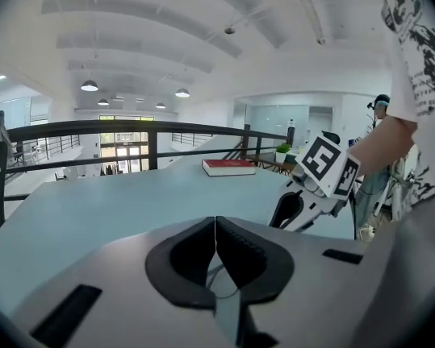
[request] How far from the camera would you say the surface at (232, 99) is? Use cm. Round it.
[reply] About 407 cm
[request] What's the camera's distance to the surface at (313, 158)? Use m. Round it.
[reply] About 0.16 m
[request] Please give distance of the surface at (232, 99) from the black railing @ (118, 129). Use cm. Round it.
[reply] About 449 cm
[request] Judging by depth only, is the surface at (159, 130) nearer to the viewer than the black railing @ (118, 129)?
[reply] No
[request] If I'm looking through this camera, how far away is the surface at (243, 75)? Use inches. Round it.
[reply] About 134 in
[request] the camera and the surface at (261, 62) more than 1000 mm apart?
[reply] Yes
